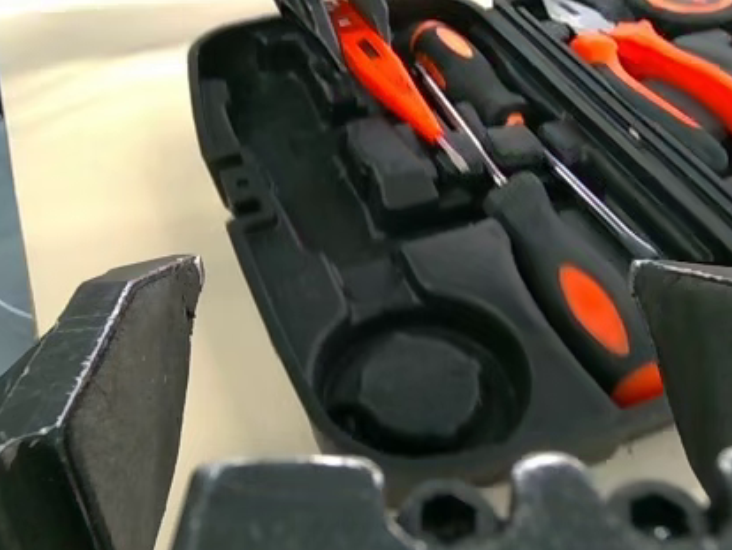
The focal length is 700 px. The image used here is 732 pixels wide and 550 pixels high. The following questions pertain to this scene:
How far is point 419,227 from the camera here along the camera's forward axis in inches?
9.74

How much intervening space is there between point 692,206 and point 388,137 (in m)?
0.109

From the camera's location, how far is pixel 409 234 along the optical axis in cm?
24.7

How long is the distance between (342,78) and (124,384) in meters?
0.246

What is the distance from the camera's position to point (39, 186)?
0.286 meters

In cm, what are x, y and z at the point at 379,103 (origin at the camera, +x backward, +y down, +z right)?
(-28.5, -7.1, 0.6)

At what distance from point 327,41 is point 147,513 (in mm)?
253

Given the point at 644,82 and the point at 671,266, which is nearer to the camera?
the point at 671,266

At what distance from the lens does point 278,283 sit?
0.691 feet

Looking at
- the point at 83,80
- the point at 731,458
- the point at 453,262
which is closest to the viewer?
the point at 731,458

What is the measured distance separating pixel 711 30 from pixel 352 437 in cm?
26.9

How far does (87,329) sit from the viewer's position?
6.9 centimetres

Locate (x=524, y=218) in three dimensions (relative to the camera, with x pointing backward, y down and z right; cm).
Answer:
(-22.5, -1.9, 5.1)

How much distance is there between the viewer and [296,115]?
0.977 feet

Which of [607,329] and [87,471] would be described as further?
[607,329]

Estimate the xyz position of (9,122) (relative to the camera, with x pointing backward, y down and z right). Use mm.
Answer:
(-319, -70, -163)

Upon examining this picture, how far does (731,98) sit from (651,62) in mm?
40

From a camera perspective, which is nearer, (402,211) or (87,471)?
(87,471)

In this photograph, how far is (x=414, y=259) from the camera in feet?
0.715

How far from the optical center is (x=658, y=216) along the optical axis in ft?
0.757

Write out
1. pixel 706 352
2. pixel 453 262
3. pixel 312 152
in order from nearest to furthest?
pixel 706 352 < pixel 453 262 < pixel 312 152

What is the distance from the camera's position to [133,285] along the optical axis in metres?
0.078

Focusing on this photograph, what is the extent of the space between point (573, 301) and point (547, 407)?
0.117 ft
